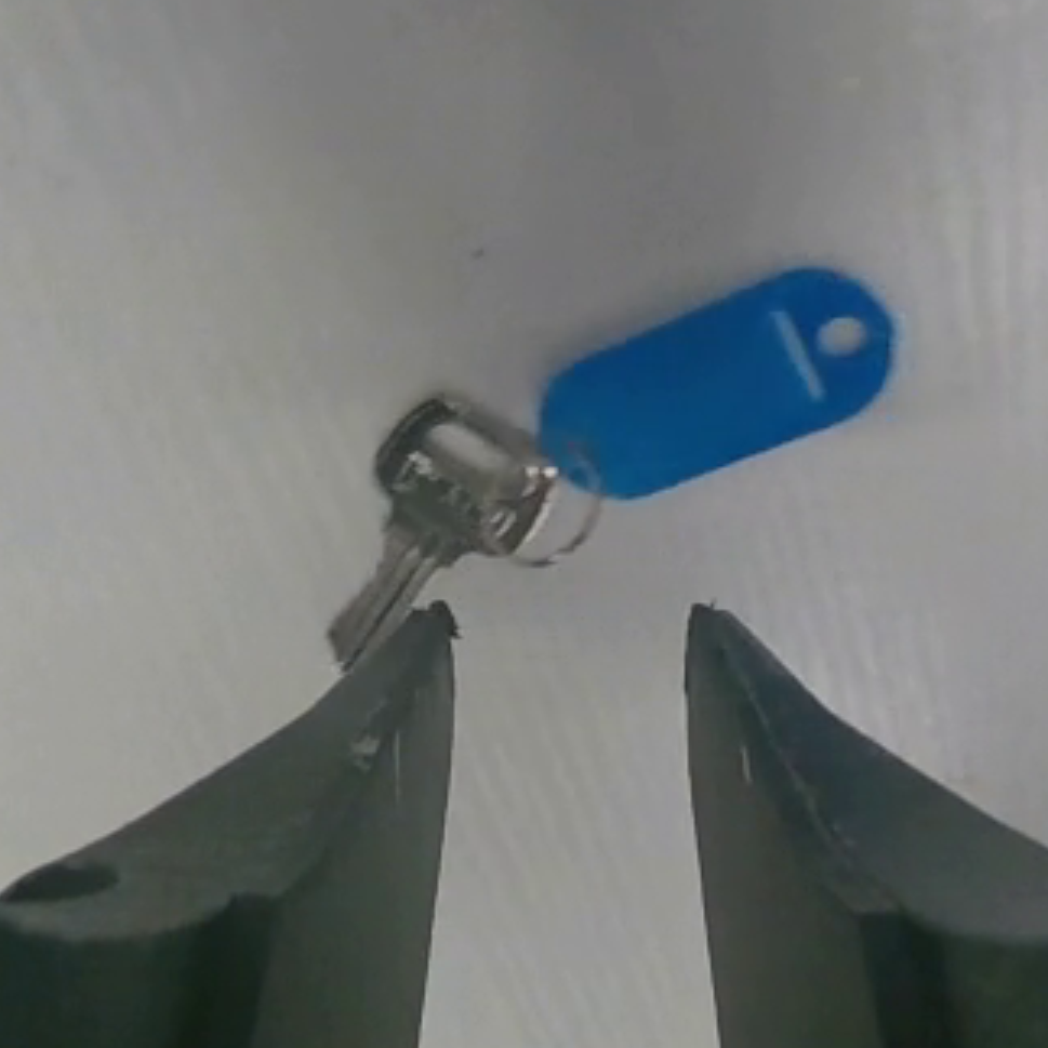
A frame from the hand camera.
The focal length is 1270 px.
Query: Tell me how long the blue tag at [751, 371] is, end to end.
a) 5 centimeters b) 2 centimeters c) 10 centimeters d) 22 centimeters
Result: a)
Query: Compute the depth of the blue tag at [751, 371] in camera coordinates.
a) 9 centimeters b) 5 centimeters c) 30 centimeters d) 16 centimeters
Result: d)
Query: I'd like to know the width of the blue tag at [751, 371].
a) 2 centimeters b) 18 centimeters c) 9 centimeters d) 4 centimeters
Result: a)
